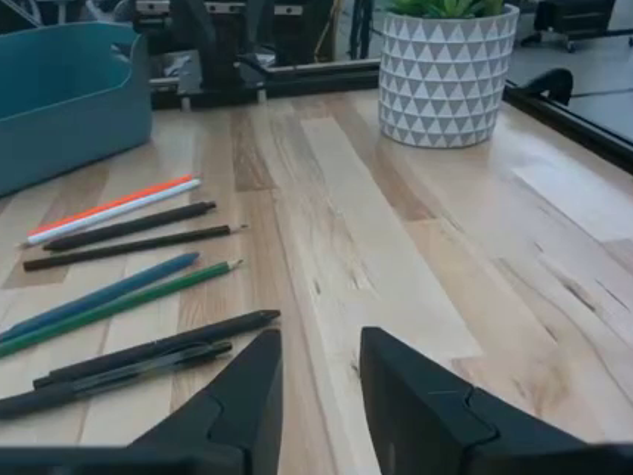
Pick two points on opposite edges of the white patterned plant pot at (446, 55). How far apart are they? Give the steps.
True size ≈ 12.5 cm
Opposite edges: (379, 76), (505, 76)
Size in pixels = 505 - 379 = 126 px
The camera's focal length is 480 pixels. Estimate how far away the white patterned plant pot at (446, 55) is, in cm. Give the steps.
Distance = focal length * true size / size in pixels = 480 * 12.5 / 126 = 47.6 cm
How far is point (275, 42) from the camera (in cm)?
52.8
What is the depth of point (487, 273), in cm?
33.2
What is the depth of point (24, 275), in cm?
36.4
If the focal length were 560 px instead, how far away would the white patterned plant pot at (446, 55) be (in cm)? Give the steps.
Distance = focal length * true size / size in pixels = 560 * 12.5 / 126 = 55.6 cm
